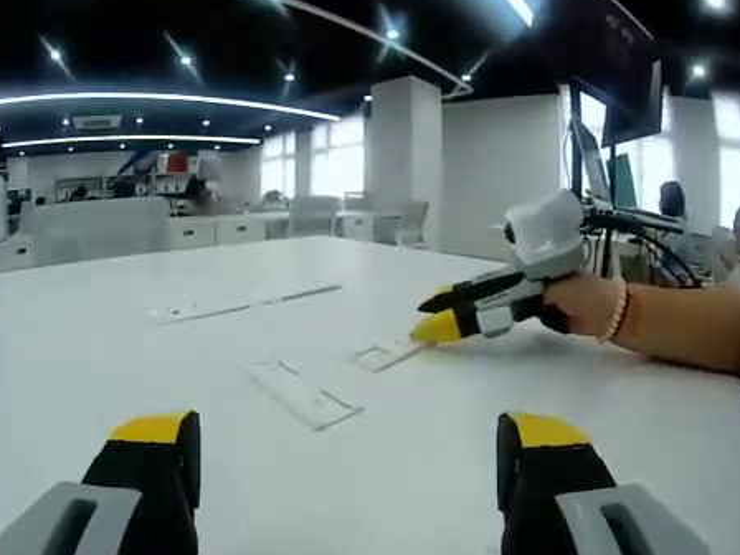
Query: how far between the surface at column 240, row 12 and the surface at column 331, row 96
(A) 3.6 ft
(B) 7.9 ft
Result: B
Query: how far between the surface at column 496, row 18 and the surface at column 346, row 230
(A) 6.0 ft
(B) 8.9 ft
(C) 4.0 ft
(D) 13.3 ft
Result: B
Query: how far between the surface at column 392, row 167 and the surface at column 425, row 268
(A) 6.7 ft
(B) 23.7 ft
(C) 44.5 ft
(D) 12.6 ft
Result: D
Query: How far does the surface at column 346, row 230 lie from the point of view of this shot?
(A) 3.2 ft
(B) 10.4 ft
(C) 5.8 ft
(D) 1.8 ft
Result: B
Query: Compared to the surface at column 425, row 268, how much farther from the lens is the surface at column 473, row 85?
(A) 2.5 ft
(B) 5.5 ft
(C) 11.8 ft
(D) 1.2 ft
Result: C
Query: Camera distance of the surface at column 392, row 167?
(A) 5.2 ft
(B) 8.6 ft
(C) 14.2 ft
Result: C
